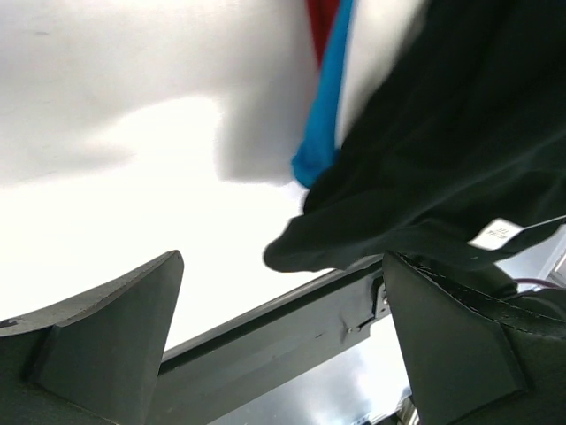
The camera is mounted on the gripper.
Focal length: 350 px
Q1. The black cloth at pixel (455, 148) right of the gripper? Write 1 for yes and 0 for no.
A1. 1

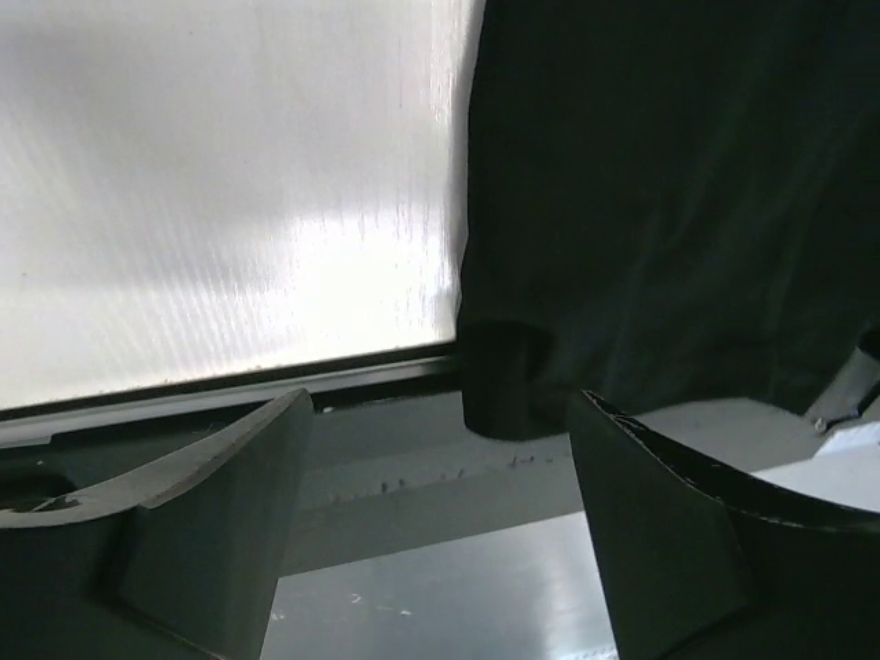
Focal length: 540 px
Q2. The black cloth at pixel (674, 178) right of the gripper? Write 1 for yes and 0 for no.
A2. 1

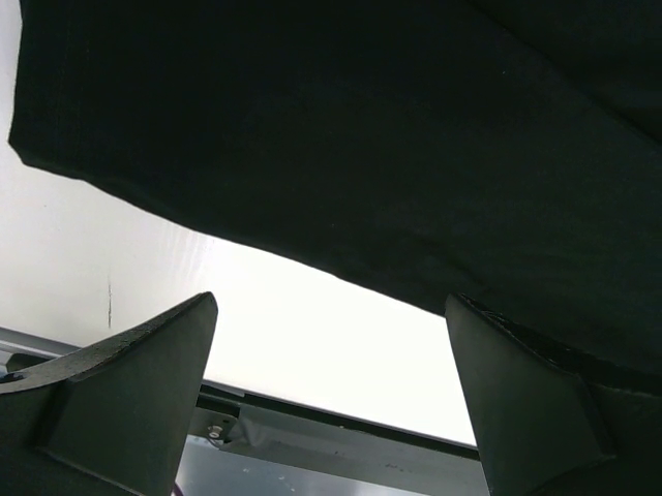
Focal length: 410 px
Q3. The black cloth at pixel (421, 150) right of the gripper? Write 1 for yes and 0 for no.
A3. 1

